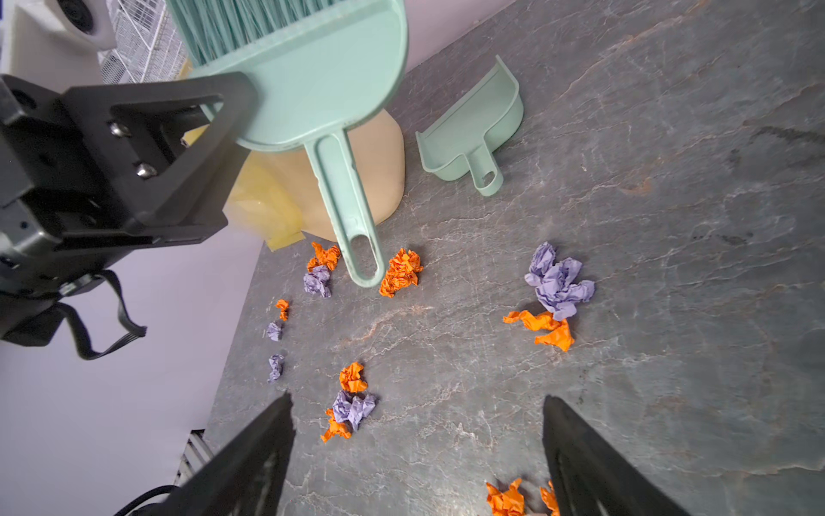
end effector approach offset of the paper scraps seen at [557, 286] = 126 mm
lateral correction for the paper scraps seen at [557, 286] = Right
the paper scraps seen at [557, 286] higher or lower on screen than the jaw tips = Higher
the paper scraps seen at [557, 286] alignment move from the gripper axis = Right: 112 mm and down: 38 mm
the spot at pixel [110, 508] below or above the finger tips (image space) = Below
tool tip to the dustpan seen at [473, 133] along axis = 333 mm
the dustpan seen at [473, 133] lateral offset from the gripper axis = Right: 77 mm
